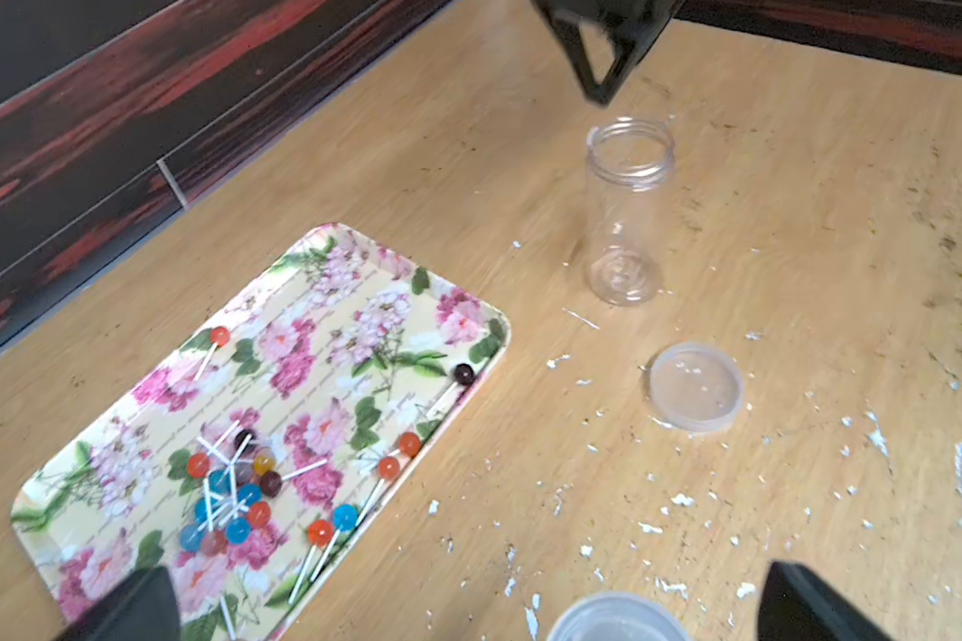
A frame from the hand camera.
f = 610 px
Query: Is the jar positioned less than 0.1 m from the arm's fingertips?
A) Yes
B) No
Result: B
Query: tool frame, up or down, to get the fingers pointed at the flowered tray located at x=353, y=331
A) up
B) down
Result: B
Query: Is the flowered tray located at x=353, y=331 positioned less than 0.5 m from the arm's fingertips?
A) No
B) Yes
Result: B
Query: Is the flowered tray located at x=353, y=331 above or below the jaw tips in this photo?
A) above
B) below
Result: A
